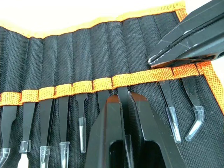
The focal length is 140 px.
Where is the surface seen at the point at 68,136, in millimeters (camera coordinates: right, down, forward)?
(-31, 38, 96)

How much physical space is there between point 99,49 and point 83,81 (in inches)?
1.24

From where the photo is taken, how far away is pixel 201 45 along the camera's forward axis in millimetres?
87

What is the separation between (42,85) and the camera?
0.109 meters

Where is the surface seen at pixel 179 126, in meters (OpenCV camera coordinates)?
(0.045, 0.029, 0.092)

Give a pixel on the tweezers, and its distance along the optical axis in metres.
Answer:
(123, 96), 0.098 metres

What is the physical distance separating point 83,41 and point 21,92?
6.6cm

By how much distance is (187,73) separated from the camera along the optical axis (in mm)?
101

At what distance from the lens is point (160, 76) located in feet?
0.327

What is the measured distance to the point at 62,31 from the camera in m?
0.134

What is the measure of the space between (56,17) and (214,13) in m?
0.138

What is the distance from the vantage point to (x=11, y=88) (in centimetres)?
10.5

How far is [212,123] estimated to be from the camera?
0.090 meters

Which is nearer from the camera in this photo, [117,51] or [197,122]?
[197,122]

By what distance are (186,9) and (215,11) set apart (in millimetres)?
49

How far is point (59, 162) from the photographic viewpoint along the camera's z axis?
0.091m

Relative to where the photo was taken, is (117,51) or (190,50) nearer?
(190,50)
